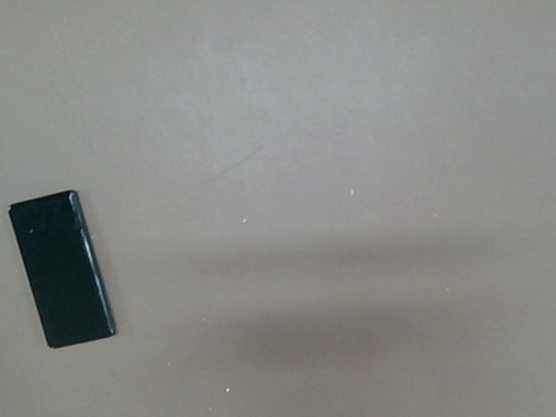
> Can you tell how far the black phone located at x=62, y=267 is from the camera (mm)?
approximately 566 millimetres
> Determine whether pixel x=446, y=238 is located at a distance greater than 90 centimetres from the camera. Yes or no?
no
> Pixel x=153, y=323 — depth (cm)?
approximately 57.3 centimetres
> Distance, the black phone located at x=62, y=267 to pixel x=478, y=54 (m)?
approximately 0.478 metres
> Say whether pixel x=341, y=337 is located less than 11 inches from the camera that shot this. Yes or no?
no
